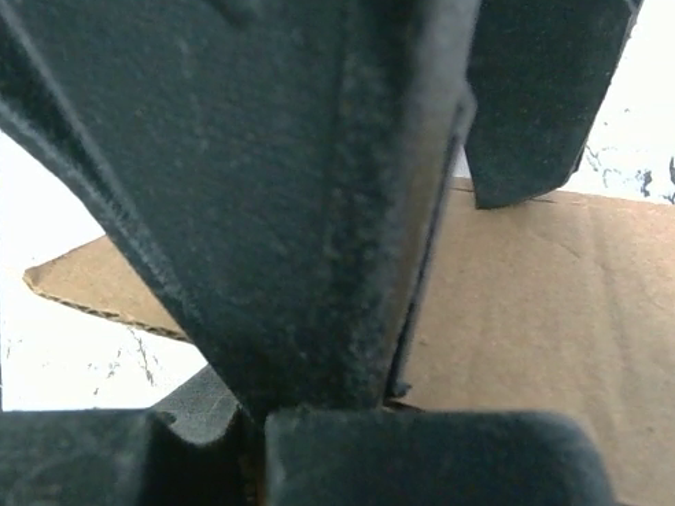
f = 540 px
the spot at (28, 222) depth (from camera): 20cm
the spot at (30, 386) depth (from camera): 21cm
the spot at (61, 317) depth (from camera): 20cm
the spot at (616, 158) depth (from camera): 15cm
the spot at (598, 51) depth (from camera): 8cm
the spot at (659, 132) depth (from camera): 15cm
